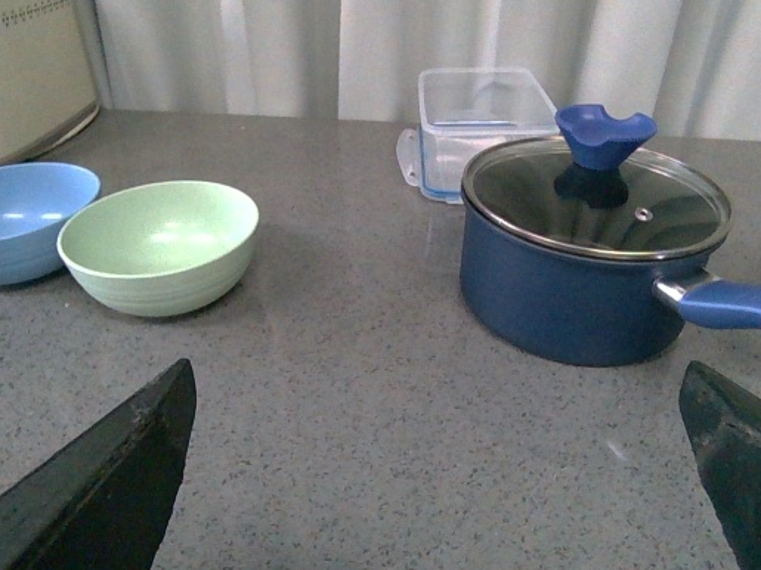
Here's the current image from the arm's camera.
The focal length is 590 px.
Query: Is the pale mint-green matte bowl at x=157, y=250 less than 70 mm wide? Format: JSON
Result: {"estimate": false}
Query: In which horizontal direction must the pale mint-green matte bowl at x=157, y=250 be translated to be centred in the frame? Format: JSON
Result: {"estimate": "right"}
